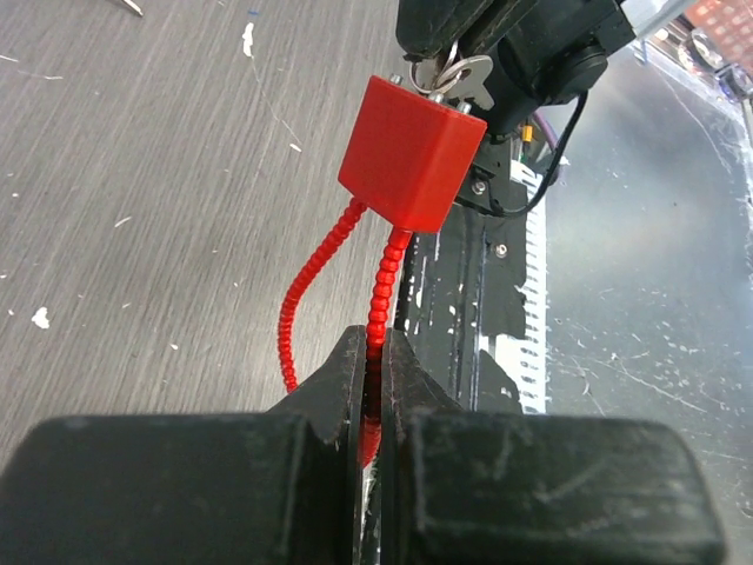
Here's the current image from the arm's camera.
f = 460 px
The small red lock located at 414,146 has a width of 3.2 cm.
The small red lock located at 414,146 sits 10.7 cm from the camera.
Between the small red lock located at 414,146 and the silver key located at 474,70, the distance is 2.8 cm.
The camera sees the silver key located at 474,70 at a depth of 11.5 cm.
